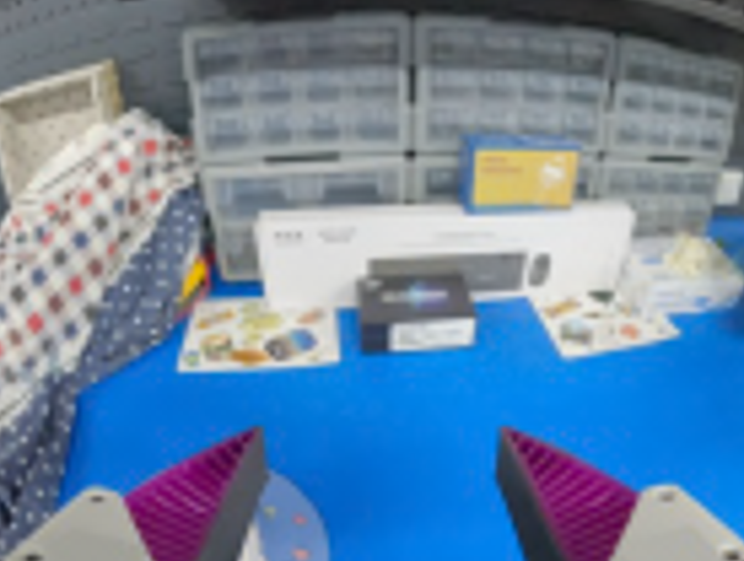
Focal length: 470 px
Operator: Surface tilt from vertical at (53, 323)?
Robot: About 9°
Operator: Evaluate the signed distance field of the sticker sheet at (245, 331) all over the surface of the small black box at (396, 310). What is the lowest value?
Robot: About 0.034m
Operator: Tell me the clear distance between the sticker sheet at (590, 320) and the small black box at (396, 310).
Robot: About 0.120m
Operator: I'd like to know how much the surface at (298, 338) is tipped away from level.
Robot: About 1°
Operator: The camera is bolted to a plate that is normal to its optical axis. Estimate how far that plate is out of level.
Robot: About 55°
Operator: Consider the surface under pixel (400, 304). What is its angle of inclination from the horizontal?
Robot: About 4°
